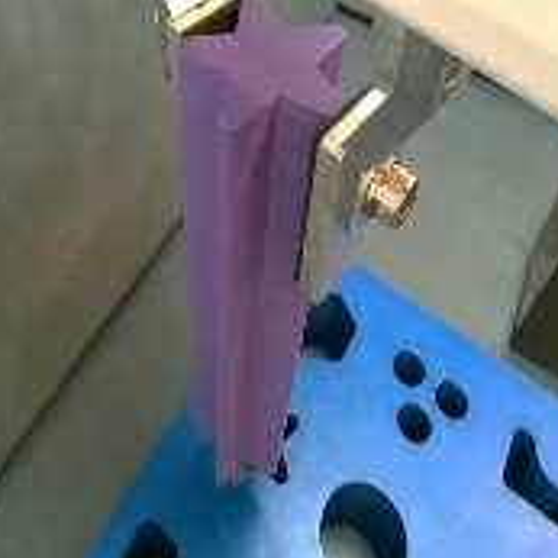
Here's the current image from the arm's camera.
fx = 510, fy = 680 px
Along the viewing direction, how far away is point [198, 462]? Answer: Roughly 10.2 inches.
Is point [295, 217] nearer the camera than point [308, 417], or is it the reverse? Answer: Point [295, 217].
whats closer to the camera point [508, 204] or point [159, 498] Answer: Point [159, 498].
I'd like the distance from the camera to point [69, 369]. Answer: Roughly 12.8 inches.
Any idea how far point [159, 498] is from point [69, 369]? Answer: Roughly 4.6 inches.
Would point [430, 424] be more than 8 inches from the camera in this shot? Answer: Yes.
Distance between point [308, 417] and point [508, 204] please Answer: Roughly 10.5 inches.
